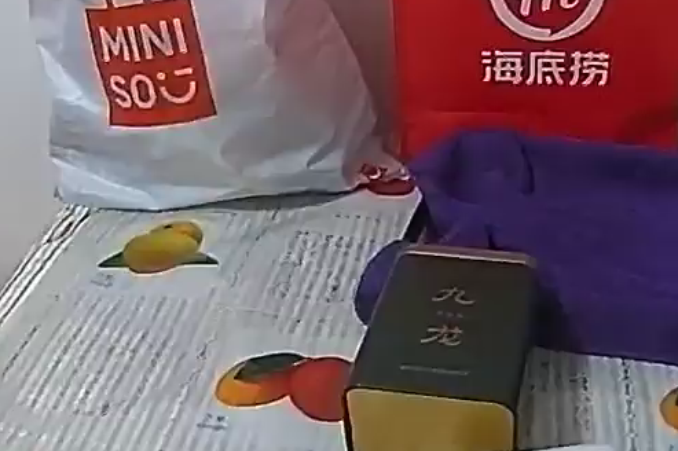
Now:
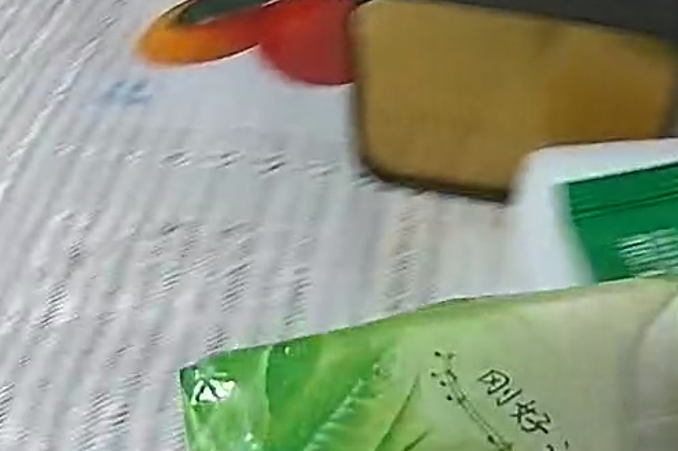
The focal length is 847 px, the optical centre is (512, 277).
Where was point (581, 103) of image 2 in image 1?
[470, 434]
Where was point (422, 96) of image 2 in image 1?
[384, 436]
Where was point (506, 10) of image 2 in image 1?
[421, 393]
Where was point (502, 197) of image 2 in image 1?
out of view
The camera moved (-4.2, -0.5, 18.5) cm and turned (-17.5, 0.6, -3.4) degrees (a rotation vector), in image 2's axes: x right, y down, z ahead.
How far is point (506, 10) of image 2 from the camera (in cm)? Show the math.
Same point in image 1: (421, 393)
Lens distortion: too large to triangulate
Depth by eye ≈ 18.2 cm
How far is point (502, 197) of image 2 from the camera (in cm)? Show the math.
Same point in image 1: out of view, so can't triangulate
Depth by eye ≈ 22.7 cm
